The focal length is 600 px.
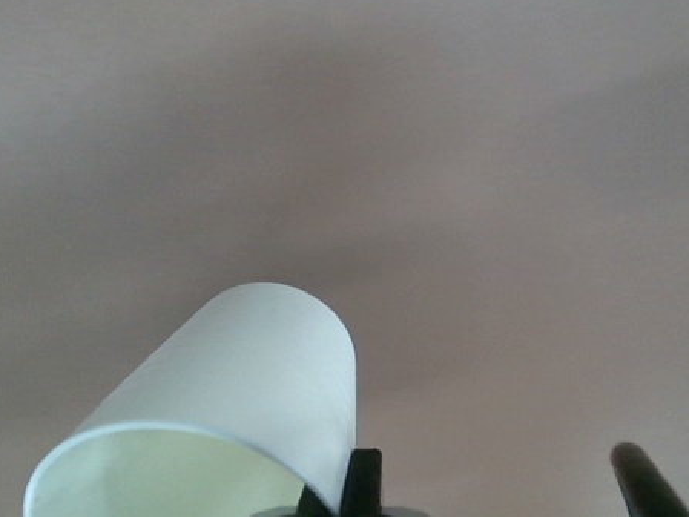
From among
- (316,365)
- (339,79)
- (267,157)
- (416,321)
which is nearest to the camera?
(316,365)

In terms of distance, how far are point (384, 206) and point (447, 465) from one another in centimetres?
22.0

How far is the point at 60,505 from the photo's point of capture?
0.15m

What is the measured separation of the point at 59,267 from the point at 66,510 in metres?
0.30

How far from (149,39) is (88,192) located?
10.7 centimetres

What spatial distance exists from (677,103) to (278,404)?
1.013ft

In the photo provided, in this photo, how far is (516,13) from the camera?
32.2 centimetres

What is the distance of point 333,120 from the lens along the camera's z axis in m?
0.36

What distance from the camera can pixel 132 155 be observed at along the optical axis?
376 millimetres

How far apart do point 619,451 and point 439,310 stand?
21.5 cm

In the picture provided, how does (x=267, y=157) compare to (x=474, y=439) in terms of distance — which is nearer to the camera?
(x=267, y=157)

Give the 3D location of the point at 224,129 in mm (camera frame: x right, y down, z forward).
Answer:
(-72, -78, 364)

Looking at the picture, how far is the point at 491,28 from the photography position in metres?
0.33

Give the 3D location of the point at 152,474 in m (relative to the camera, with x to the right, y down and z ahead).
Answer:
(-0.058, 0.065, 0.182)

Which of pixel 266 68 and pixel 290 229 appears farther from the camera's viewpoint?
pixel 290 229

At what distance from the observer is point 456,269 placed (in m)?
0.39

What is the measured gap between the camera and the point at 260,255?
1.305 feet

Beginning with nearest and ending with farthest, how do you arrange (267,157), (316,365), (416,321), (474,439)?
(316,365) → (267,157) → (416,321) → (474,439)

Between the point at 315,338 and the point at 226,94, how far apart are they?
218 mm

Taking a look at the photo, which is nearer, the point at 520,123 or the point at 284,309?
the point at 284,309

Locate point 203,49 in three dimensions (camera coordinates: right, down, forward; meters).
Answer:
(-0.080, -0.119, 0.346)

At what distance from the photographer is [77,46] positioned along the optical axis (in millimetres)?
351

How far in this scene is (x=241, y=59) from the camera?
0.35m
